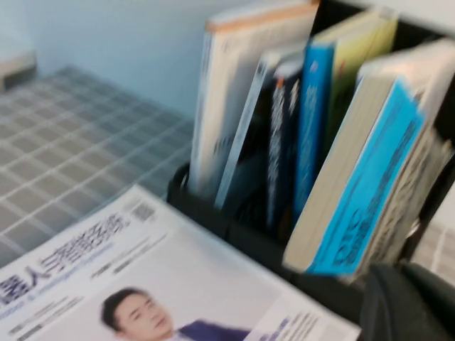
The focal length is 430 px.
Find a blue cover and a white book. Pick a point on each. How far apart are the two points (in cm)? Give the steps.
Blue cover: pixel (318, 65), depth ≈ 37.1 cm
White book: pixel (271, 60), depth ≈ 39.8 cm
Difference across the image ≈ 3.9 cm
Depth difference = 39.8 − 37.1 = 2.7 cm
Distance = √(difference across the image² + depth difference²) = √(3.9² + 2.7²) = 4.7 cm
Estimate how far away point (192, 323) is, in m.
0.389
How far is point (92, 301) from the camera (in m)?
0.392
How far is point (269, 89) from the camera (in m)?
0.417
